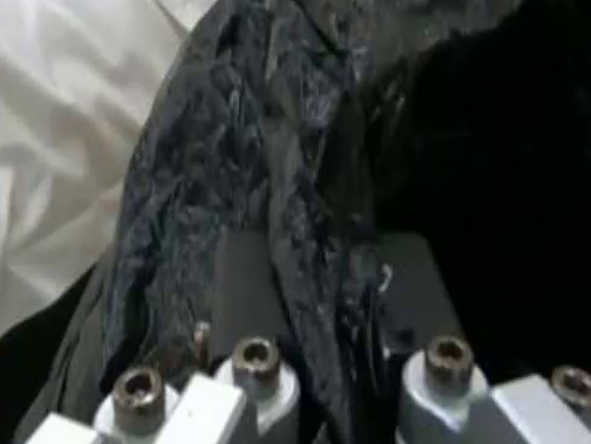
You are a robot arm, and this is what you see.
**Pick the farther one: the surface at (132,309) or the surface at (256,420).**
My answer is the surface at (132,309).

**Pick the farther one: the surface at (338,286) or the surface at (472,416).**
My answer is the surface at (338,286).

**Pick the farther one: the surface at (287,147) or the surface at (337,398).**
My answer is the surface at (287,147).

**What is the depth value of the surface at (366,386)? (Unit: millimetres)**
About 104 millimeters.

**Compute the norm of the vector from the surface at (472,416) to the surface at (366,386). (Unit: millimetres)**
Straight line: 20 millimeters.

